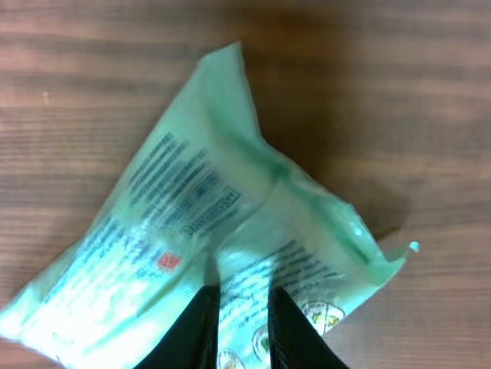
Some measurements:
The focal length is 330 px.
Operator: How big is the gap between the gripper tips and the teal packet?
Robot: The teal packet is 3.2 centimetres away.
